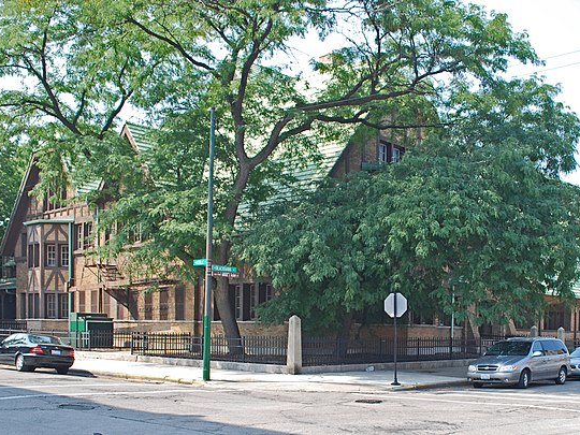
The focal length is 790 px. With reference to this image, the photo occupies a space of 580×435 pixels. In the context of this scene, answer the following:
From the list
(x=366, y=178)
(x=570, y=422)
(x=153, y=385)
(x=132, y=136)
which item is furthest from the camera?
(x=132, y=136)

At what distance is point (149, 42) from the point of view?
28.1 m

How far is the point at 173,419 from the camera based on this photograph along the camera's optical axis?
14566 millimetres

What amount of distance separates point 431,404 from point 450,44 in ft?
45.8

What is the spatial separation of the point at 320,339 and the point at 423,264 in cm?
501

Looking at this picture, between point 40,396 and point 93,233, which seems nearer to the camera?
point 40,396

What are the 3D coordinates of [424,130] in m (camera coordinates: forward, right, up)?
(32.00, 5.48, 3.54)

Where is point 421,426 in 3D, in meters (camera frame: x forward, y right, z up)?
(14.17, 2.37, -3.77)

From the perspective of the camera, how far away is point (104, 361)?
104 ft

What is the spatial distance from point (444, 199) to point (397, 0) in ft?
23.3

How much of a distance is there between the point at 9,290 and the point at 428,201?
3573 centimetres

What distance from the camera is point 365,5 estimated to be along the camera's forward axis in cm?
2727

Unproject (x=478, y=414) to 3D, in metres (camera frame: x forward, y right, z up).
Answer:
(16.31, 3.92, -4.09)

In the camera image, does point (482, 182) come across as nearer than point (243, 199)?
Yes

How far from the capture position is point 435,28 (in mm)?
26414

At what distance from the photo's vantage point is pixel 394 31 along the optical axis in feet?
90.6

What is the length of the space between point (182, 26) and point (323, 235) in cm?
904

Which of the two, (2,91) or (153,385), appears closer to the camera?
(153,385)

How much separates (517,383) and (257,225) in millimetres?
10397

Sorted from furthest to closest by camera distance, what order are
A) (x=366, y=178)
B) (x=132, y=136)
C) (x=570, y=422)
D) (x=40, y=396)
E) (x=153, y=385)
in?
(x=132, y=136), (x=366, y=178), (x=153, y=385), (x=40, y=396), (x=570, y=422)

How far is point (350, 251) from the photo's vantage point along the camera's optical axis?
26.1 m

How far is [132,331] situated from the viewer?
1552 inches

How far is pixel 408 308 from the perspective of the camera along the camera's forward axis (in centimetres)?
2954
